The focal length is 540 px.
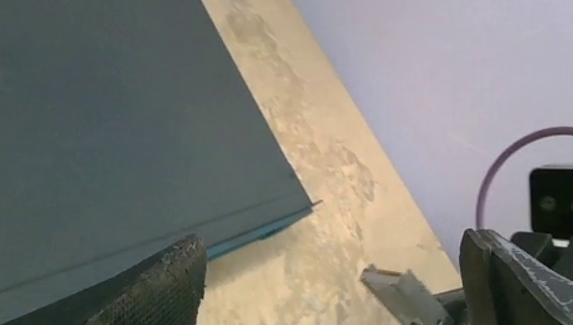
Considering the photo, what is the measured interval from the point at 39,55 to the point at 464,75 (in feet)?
1.670

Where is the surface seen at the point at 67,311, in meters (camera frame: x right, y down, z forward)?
(-0.036, 0.025, 0.096)

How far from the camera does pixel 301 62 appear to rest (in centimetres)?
68.2

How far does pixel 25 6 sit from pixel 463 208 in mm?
563

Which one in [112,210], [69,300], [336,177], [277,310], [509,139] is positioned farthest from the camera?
[509,139]

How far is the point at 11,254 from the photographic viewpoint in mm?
267

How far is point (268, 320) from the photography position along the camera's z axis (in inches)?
16.58

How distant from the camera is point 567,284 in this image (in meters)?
0.096

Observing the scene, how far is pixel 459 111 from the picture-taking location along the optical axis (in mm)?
690

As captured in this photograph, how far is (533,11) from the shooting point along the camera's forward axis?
617mm

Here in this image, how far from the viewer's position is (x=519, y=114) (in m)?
0.650

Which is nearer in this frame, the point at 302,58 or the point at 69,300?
the point at 69,300

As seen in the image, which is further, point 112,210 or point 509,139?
point 509,139

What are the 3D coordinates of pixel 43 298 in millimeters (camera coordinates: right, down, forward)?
(-110, 62, 267)

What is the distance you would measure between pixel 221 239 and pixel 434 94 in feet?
1.434

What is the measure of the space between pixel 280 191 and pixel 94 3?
18.9 cm

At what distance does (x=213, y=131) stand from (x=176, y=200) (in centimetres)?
7.9

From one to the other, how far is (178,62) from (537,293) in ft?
1.219

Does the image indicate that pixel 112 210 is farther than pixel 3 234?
Yes

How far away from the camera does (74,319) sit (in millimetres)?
92

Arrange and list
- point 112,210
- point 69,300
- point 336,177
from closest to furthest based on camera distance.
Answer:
point 69,300, point 112,210, point 336,177

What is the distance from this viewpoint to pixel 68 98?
0.335 m

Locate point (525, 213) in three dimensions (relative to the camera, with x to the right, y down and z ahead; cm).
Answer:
(31.5, 6.8, 67.2)
